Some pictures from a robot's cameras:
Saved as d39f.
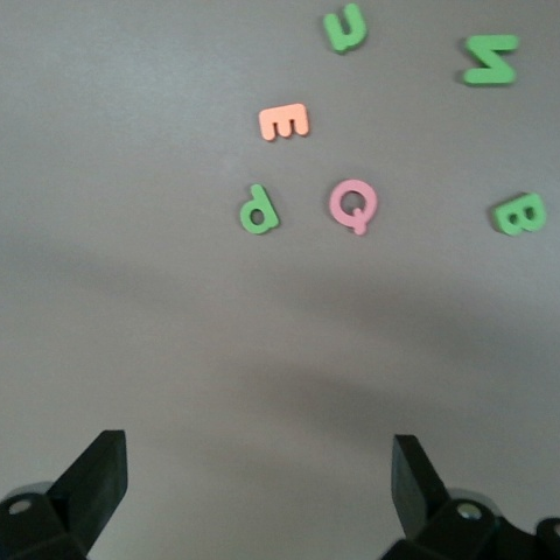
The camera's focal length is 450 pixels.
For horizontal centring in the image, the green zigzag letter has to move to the left.
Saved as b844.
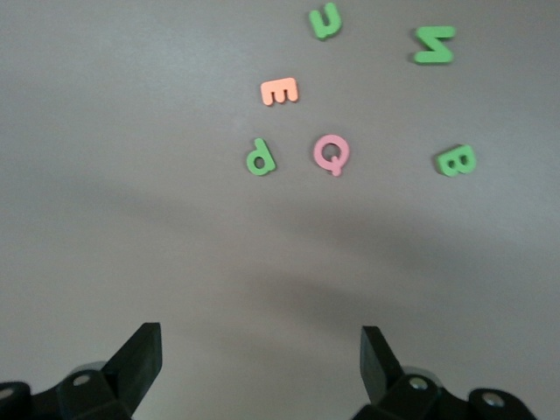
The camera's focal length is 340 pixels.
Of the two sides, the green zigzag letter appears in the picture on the right.
